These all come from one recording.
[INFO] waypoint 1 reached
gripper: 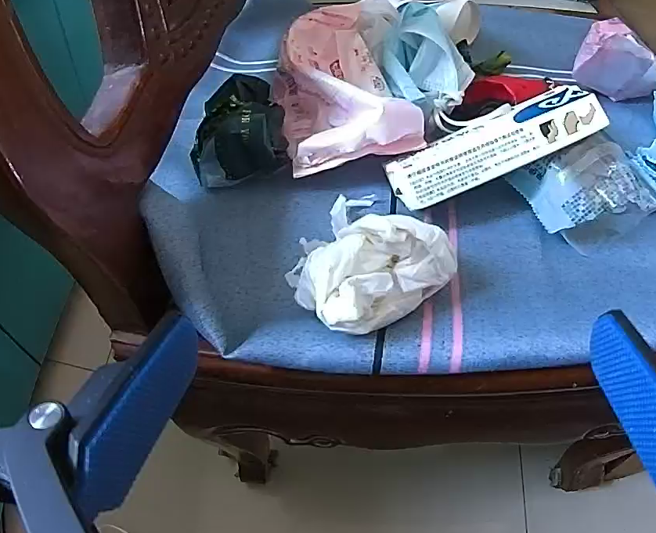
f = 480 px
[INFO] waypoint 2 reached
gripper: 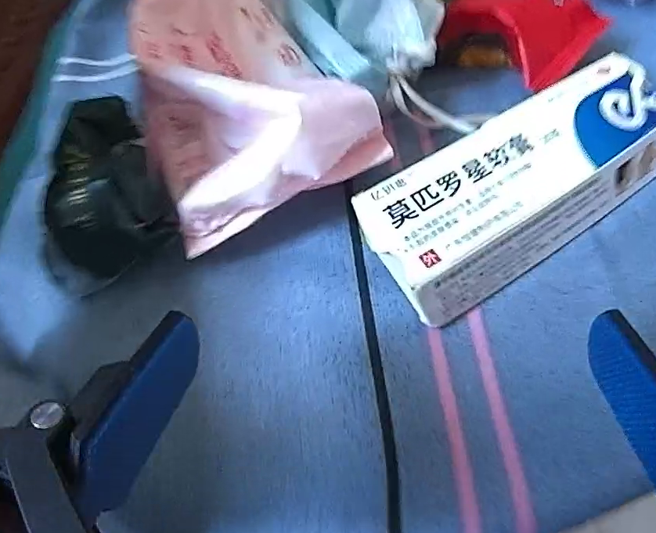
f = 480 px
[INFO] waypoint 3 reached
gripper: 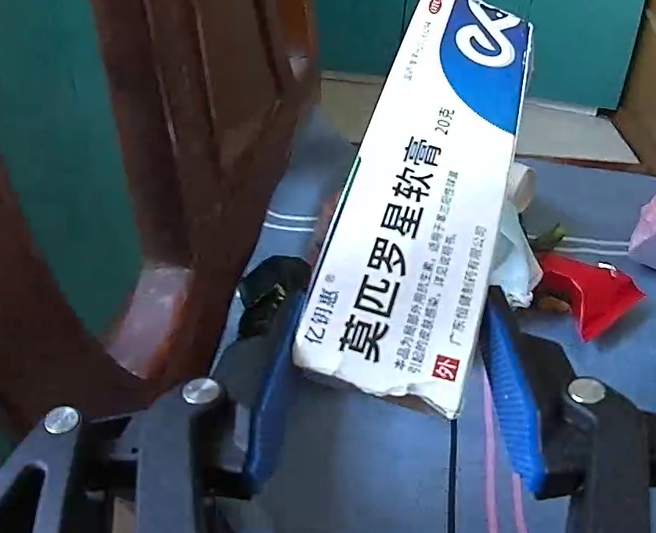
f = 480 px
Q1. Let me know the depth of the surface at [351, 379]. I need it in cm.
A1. 10.1 cm

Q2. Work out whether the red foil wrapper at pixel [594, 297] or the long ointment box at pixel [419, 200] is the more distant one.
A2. The red foil wrapper

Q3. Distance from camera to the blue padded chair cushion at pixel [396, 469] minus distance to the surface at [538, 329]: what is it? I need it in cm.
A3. -6.5 cm

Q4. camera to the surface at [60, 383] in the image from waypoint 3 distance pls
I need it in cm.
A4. 12.6 cm

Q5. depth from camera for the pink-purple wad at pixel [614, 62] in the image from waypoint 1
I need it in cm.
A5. 30.1 cm

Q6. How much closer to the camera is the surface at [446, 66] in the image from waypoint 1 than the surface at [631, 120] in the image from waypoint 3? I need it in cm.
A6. 113.4 cm

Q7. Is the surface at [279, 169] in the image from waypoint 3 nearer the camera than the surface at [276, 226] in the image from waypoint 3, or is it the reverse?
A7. The surface at [279, 169] in the image from waypoint 3

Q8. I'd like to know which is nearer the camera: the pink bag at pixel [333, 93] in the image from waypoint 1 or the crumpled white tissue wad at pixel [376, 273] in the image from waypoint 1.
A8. The crumpled white tissue wad

